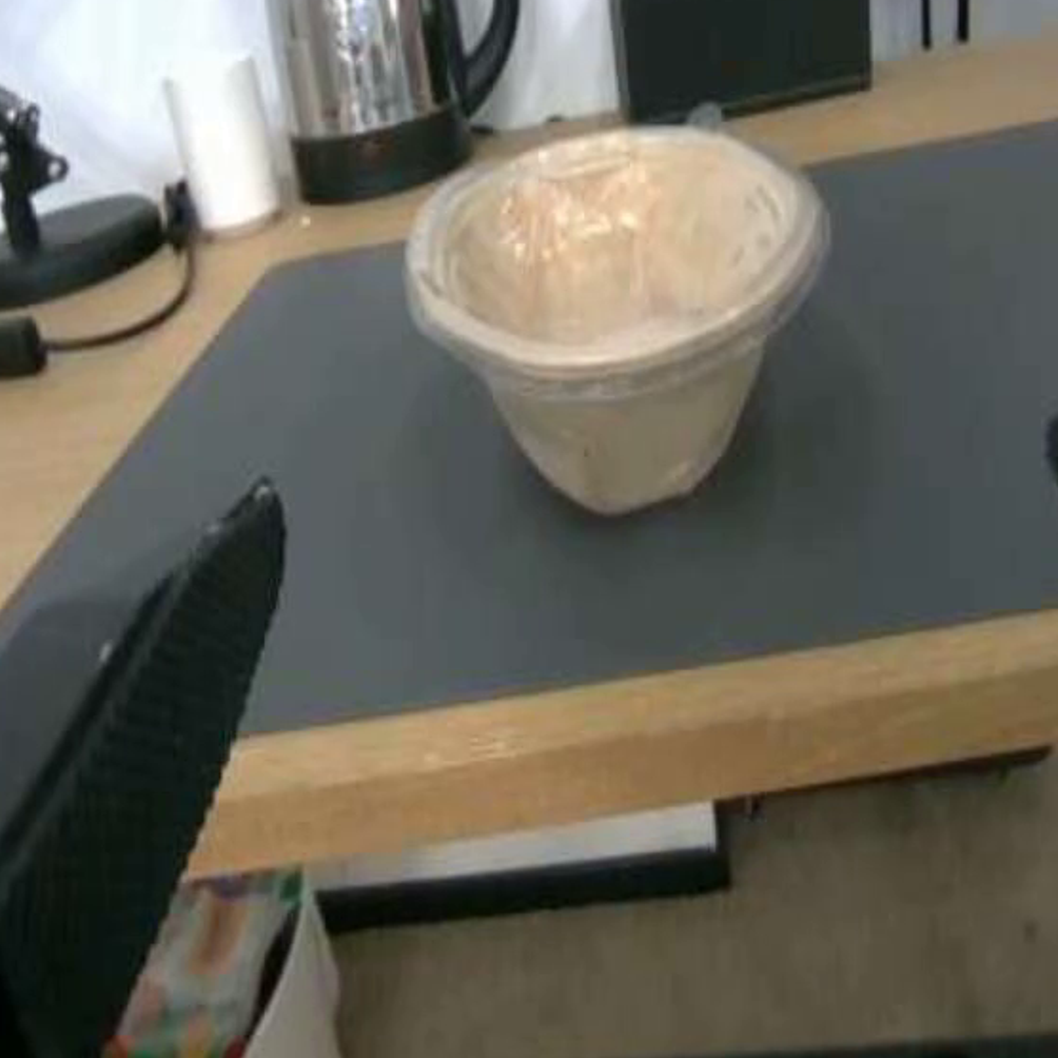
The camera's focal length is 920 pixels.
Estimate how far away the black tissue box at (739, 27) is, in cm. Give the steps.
Actual span ~ 20.4 cm
Edge pixels: (616, 52), (868, 3)
Span in the image = sqrt((868 - 616)**2 + (52 - 3)**2) = 257 px
Distance from the camera = focal length * actual span / span in the image = 920 * 20.4 / 257 = 73.0 cm
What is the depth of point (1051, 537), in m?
0.26
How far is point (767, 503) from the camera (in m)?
0.30
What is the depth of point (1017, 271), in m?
0.42
